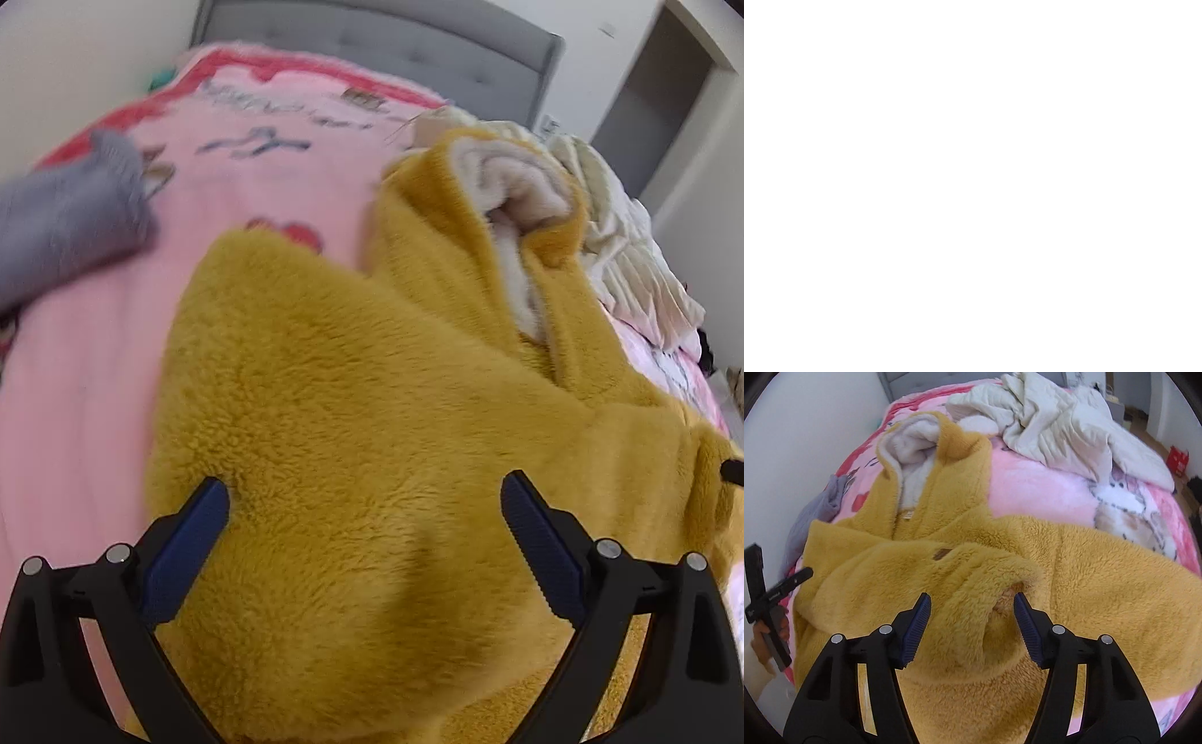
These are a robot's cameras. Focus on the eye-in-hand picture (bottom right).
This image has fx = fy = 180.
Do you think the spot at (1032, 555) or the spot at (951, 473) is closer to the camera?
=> spot at (1032, 555)
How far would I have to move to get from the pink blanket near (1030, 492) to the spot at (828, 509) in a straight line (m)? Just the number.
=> 0.539
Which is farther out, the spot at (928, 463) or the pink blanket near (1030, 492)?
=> spot at (928, 463)
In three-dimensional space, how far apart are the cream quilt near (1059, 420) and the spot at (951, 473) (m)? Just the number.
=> 0.247
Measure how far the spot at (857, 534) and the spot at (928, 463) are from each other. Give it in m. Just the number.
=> 0.198
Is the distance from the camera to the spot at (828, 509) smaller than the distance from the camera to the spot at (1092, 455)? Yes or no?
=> No
